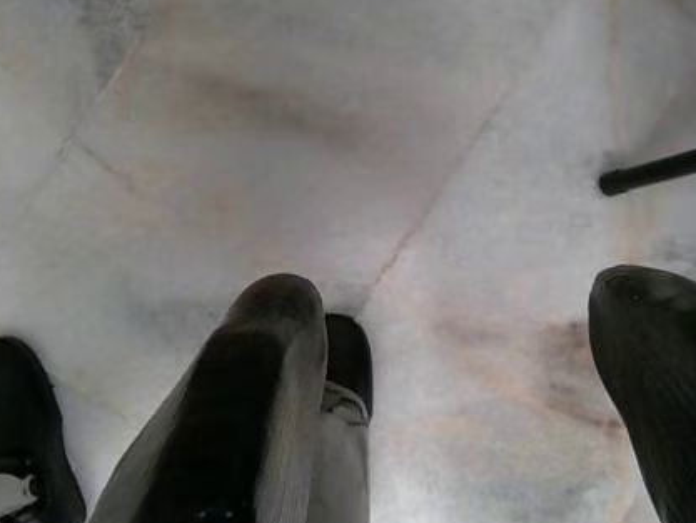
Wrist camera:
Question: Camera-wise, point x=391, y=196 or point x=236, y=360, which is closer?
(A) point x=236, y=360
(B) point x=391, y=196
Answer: A

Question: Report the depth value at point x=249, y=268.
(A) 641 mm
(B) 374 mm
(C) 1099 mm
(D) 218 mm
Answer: A

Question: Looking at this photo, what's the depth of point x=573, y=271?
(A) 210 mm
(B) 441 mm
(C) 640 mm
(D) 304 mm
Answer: C

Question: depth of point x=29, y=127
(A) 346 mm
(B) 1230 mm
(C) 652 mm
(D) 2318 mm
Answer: C

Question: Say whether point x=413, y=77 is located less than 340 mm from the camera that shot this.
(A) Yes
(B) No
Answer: B

